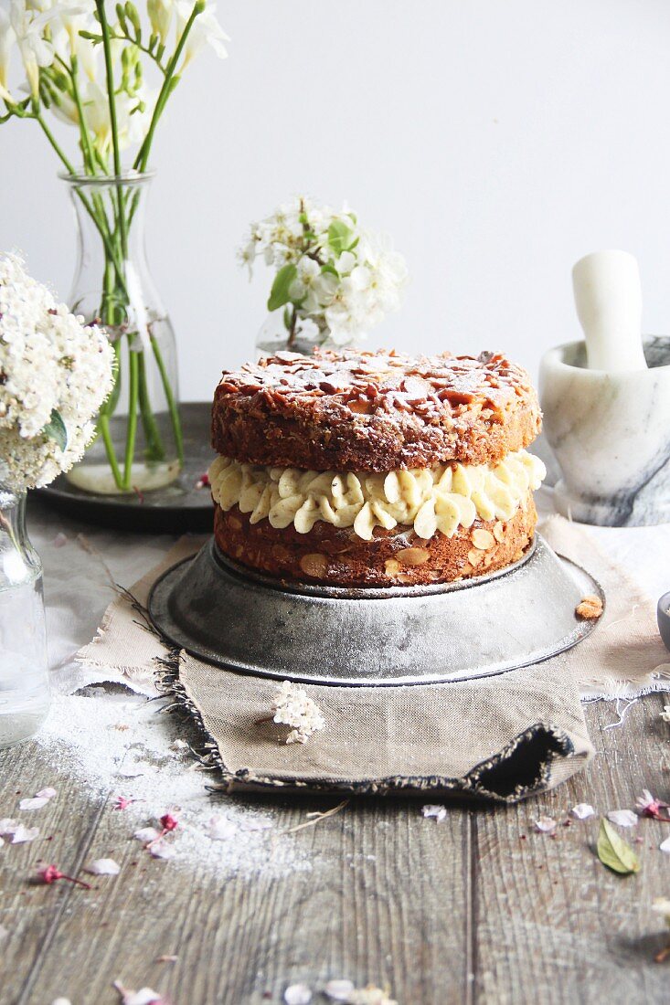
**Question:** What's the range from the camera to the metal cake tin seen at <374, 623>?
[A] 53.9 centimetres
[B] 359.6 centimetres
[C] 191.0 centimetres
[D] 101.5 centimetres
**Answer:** [D] 101.5 centimetres

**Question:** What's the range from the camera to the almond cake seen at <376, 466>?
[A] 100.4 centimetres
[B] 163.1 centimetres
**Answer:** [A] 100.4 centimetres

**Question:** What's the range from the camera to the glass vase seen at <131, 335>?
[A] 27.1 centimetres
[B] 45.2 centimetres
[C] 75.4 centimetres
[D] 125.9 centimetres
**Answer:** [D] 125.9 centimetres

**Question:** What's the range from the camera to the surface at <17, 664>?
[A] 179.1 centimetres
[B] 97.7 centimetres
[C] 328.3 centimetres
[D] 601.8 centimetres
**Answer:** [B] 97.7 centimetres

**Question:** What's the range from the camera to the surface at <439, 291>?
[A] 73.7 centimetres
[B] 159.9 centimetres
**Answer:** [B] 159.9 centimetres

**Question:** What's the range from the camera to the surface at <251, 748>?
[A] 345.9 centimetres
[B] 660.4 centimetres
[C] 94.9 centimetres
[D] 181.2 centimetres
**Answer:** [C] 94.9 centimetres

